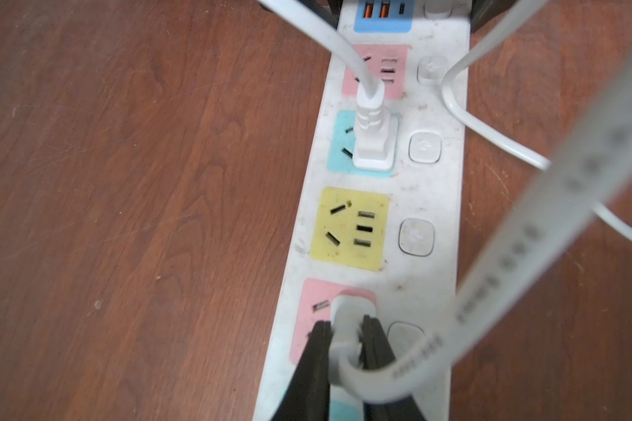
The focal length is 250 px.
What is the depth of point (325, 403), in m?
0.067
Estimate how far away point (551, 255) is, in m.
0.037
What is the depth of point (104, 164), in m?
0.195
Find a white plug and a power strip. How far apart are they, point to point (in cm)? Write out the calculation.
White plug: at (376, 126), depth ≈ 11.2 cm
Power strip: at (374, 243), depth ≈ 11.9 cm
Offset across the image ≈ 5.0 cm
Depth offset = 11.9 - 11.2 = 0.7 cm
Total distance = √(offset across the image² + depth offset²) = √(5.0² + 0.7²) = 5.0 cm
